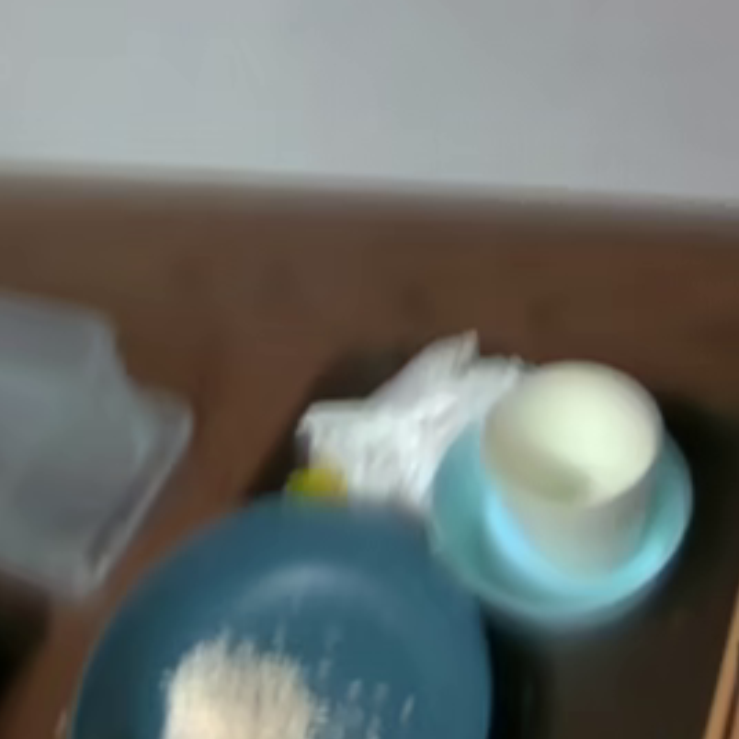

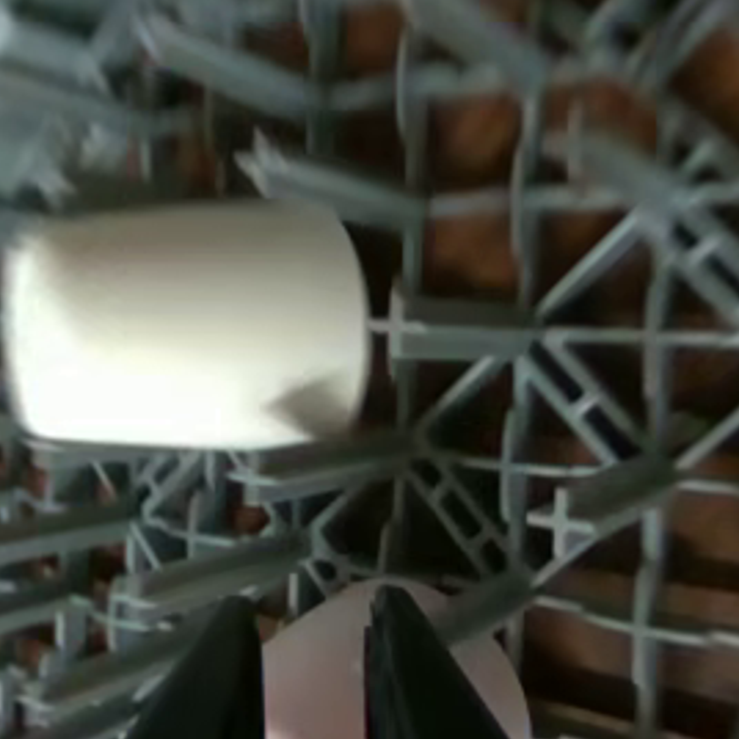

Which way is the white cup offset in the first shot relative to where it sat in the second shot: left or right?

right

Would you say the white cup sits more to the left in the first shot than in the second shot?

no

